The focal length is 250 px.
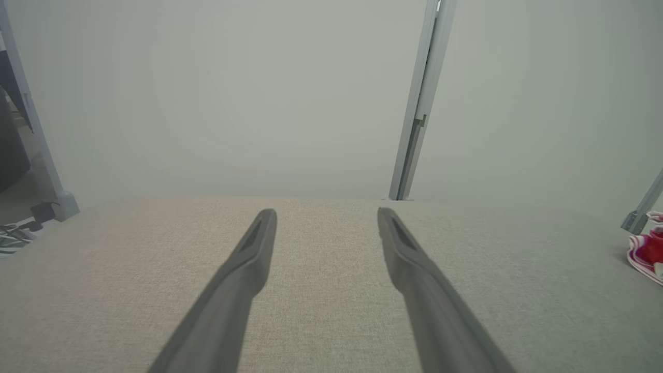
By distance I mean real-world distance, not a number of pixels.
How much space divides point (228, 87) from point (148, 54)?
183 millimetres

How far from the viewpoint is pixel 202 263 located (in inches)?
11.68

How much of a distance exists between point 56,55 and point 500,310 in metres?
0.929

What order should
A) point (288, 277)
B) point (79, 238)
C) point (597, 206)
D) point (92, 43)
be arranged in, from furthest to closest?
point (597, 206) > point (92, 43) > point (79, 238) > point (288, 277)

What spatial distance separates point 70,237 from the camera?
0.331m

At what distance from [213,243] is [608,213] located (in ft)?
4.246

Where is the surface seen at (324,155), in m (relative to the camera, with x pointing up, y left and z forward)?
(0.072, 0.017, 0.730)

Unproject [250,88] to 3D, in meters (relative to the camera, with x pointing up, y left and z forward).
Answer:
(0.229, 0.197, 0.633)

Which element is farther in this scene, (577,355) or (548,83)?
(548,83)

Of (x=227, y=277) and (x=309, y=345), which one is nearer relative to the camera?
(x=227, y=277)

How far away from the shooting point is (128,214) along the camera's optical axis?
390mm

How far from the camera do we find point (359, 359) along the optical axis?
0.208 m

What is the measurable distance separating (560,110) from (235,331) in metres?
1.011

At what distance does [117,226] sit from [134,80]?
40.5 cm

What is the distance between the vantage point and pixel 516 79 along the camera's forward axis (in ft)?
2.308

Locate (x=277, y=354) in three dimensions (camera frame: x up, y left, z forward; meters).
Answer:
(-0.141, 0.043, 0.208)

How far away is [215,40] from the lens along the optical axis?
0.578m

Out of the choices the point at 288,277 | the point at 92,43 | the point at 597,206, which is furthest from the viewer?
the point at 597,206

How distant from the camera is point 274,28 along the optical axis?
58.9 cm

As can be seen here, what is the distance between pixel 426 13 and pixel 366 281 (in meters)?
0.656

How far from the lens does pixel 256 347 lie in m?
0.212

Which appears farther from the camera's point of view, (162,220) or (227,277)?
(162,220)

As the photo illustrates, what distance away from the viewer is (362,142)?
28.76 inches
